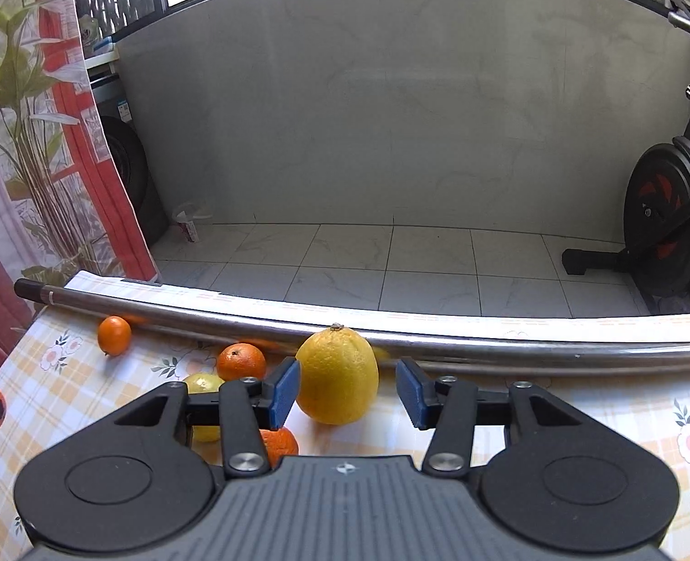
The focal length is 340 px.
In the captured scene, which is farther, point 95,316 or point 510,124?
point 510,124

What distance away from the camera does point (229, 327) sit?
267mm

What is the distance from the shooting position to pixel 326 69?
975mm

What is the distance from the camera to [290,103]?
1.08 m

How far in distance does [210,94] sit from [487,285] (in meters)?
1.22

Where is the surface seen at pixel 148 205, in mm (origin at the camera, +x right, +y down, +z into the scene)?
(-906, -346, 1355)

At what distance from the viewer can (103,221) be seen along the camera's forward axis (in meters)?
0.69

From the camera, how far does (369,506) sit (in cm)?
4.6

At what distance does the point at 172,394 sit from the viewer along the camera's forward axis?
0.08m

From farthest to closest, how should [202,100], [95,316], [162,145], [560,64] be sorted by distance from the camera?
[162,145], [202,100], [560,64], [95,316]

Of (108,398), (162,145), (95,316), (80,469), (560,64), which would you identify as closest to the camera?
(80,469)

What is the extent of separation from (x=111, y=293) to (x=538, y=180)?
1264 millimetres

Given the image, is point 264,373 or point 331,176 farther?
point 331,176

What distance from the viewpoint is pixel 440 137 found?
1.05 meters

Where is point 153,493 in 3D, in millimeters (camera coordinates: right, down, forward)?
(-32, 36, 42)

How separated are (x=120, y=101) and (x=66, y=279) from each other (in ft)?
3.10

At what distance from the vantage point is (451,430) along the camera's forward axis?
0.07 metres

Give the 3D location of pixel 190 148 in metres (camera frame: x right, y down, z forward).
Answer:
(-0.658, -0.562, 1.265)

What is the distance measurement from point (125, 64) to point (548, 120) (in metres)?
1.69

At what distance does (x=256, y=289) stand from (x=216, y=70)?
836 millimetres

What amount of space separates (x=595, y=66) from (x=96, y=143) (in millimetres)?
1481

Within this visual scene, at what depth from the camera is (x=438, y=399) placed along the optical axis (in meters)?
0.09

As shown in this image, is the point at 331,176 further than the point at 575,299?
Yes
